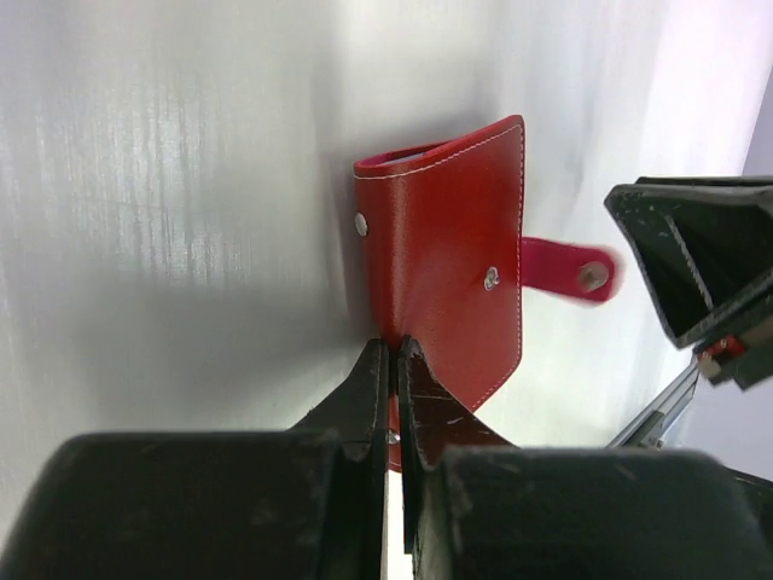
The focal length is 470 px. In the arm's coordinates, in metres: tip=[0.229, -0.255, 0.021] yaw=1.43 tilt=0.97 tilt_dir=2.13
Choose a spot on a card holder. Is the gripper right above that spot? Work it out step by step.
Card holder: pixel (447, 254)
Spot straight below the gripper: (370, 341)
Offset right in the picture ≈ 0.016 m
Offset up in the picture ≈ 0.030 m
Picture right, in the arm's axes = (cos(yaw), sin(yaw)) = (cos(1.43), sin(1.43)) = (0.140, 0.990)
Picture up, in the arm's axes = (-sin(yaw), cos(yaw)) = (-0.990, 0.140)
Move = offset right × picture right + offset up × picture up = 0.016 × (0.140, 0.990) + 0.030 × (-0.990, 0.140) = (-0.027, 0.020) m
New position = tip + move = (0.229, -0.255) + (-0.027, 0.020) = (0.202, -0.235) m
Distance to move = √((-0.027)² + 0.020²) = 0.034 m
Lined up (within 0.02 m)? 0.034 ≥ 0.02, so no
